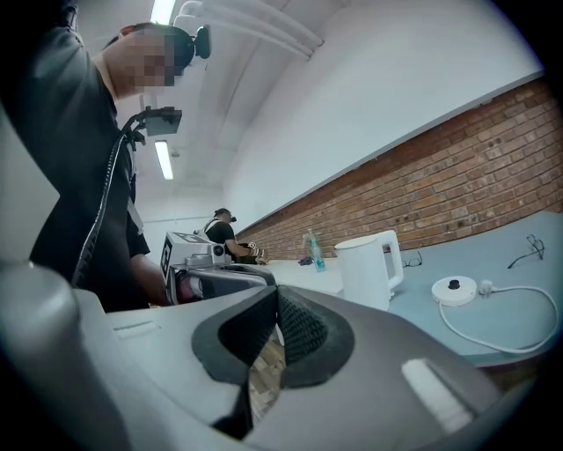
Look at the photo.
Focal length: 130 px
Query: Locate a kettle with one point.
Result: (370,269)
